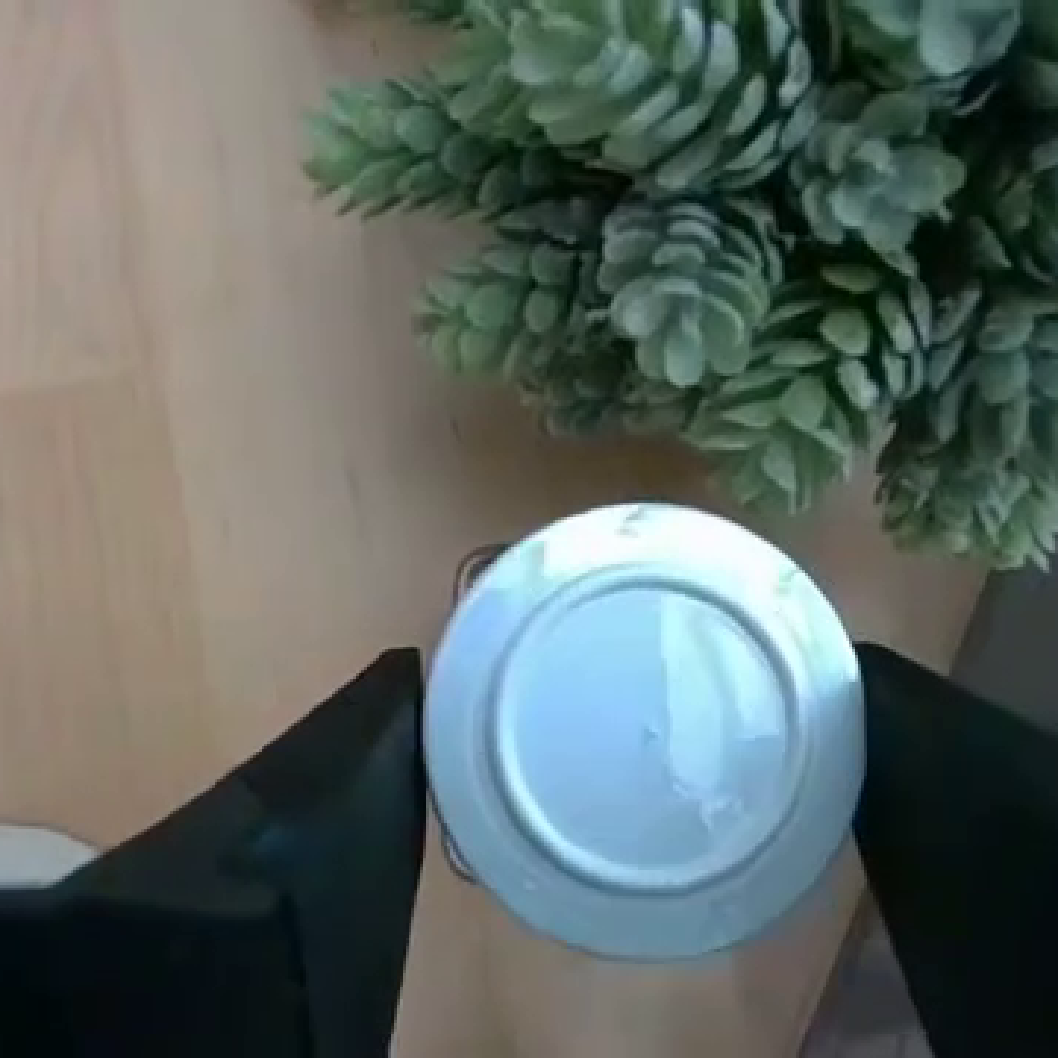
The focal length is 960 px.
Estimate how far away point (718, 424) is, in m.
0.112
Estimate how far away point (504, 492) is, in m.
0.206
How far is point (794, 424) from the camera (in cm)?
11.0
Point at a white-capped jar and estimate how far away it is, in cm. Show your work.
Pixel: (648, 724)
Opposite edges: (645, 504), (645, 959)
Span in the image = 959 − 504 = 455 px
Physical span ≈ 4.4 cm
Depth = focal length × physical span / span in the image = 960 × 4.4 / 455 = 9.3 cm
